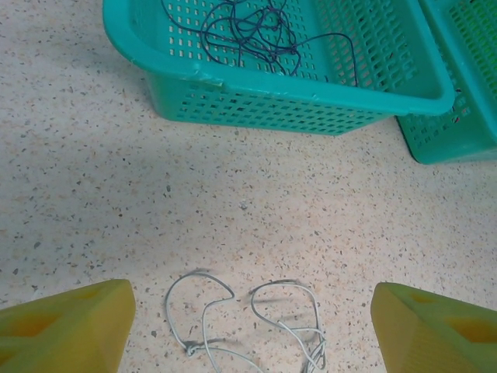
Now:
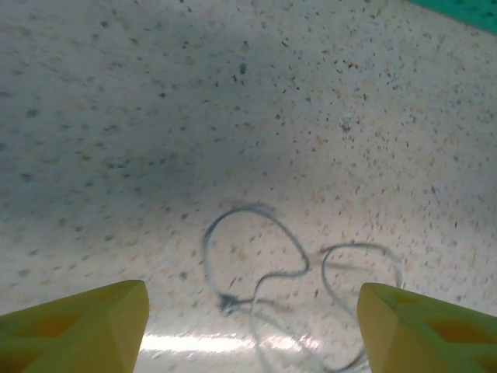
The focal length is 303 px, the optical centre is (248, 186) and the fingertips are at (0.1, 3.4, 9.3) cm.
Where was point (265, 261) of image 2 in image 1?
[211, 309]
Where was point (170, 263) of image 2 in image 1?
[142, 326]
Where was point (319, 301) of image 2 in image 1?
[259, 331]
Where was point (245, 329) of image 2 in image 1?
[208, 365]
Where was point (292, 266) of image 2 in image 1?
[232, 309]
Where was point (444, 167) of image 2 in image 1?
[318, 216]
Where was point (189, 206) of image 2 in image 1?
[149, 282]
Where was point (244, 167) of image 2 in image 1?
[182, 247]
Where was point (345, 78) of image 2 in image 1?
[235, 178]
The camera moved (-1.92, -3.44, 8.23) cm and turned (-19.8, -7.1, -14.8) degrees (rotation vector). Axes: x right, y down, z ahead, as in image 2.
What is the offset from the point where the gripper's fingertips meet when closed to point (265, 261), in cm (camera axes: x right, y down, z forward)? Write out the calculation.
Same point in image 1: (211, 309)
Lens distortion: small
With the camera's turn undone = (211, 309) rotated by (19.8, 7.1, 14.8) degrees = (235, 191)
Shift in y = 191 - 261 = -70 px
Pixels from centre = 191 - 186 = 5 px
Depth = (focal length * move down - pixels from centre * move ahead) / shift = (303 * (-3.44) - 5 * 8.23) / (-70) = (-1042.32 - 41.15) / (-70) = -1083.47 / (-70) = 15.5 cm
Right of the camera = (x - centre x) * depth / focal length = (265 - 248) * 15.5 / 303 = 0.9 cm
Down from the camera = (y - centre y) * depth / focal length = (261 - 186) * 15.5 / 303 = 3.8 cm
From the fingertips = (right, down, depth) - fingertips = (0.9, 3.8, 15.5) - (0.1, 3.4, 9.3) = (0.8, 0.4, 6.2) cm
Between the fingers? no
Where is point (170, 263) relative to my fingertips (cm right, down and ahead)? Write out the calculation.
Same point in image 1: (142, 326)
Lens distortion: small
With the camera's turn undone = (142, 326) rotated by (19.8, 7.1, 14.8) degrees = (173, 188)
Shift in y = 188 - 263 = -75 px
Pixels from centre = 188 - 186 = 2 px
Depth = (focal length * move down - pixels from centre * move ahead) / shift = (303 * (-3.44) - 2 * 8.23) / (-75) = (-1042.32 - 16.46) / (-75) = -1058.78 / (-75) = 14.1 cm
Right of the camera = (x - centre x) * depth / focal length = (170 - 248) * 14.1 / 303 = -3.6 cm
Down from the camera = (y - centre y) * depth / focal length = (263 - 186) * 14.1 / 303 = 3.6 cm
From the fingertips = (right, down, depth) - fingertips = (-3.6, 3.6, 14.1) - (0.1, 3.4, 9.3) = (-3.7, 0.2, 4.8) cm
Between the fingers? no
